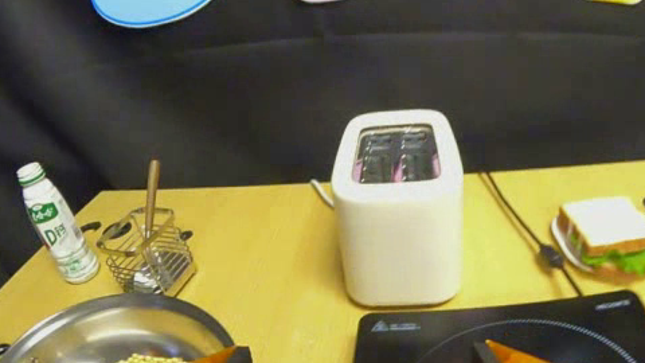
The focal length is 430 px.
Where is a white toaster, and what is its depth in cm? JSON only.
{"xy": [394, 164], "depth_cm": 45.0}
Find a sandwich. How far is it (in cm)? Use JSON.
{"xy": [609, 231], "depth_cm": 44.7}
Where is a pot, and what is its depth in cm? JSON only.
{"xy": [120, 326], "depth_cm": 38.4}
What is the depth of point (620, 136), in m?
0.82
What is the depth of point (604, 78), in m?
0.77
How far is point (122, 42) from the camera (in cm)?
73.1
